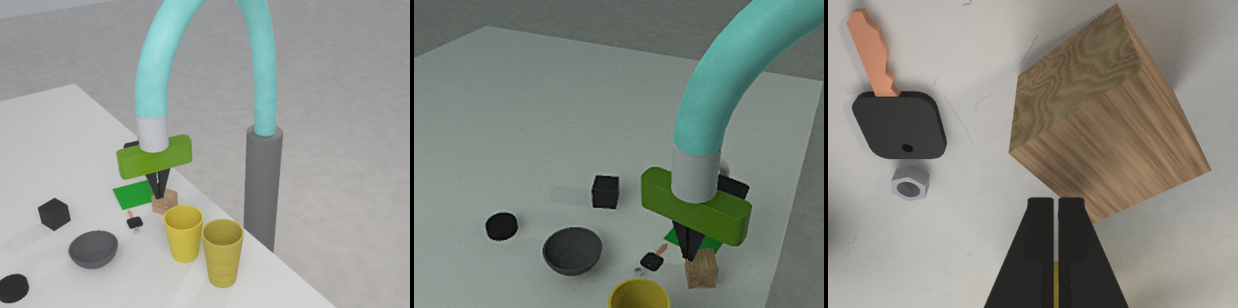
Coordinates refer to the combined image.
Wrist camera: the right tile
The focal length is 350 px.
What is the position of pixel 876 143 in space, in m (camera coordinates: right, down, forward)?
(-0.056, -0.004, 0.129)

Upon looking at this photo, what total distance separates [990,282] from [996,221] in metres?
0.059

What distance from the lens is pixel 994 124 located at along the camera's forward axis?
126 millimetres

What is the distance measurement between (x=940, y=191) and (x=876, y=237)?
5.1 centimetres

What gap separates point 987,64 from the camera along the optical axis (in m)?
0.110

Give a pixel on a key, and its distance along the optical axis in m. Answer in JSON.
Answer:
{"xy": [890, 106], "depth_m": 0.118}

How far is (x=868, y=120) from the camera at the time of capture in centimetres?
12.2

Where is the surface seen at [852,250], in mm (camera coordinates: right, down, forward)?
(-92, 49, 184)

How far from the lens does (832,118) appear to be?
0.415ft

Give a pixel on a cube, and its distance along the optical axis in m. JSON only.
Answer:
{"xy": [1103, 120], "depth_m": 0.078}

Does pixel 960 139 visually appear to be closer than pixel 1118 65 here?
No

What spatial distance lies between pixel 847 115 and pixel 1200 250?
6.73 inches

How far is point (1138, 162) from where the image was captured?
86 millimetres

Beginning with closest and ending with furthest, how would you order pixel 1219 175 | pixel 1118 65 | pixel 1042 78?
pixel 1118 65, pixel 1042 78, pixel 1219 175

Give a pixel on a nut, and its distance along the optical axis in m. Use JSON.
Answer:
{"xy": [907, 187], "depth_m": 0.146}

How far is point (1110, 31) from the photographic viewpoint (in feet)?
0.290

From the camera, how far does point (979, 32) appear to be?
0.338 feet

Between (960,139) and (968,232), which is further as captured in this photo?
(968,232)

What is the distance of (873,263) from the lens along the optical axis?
19.2 cm

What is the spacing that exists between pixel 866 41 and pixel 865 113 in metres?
0.026
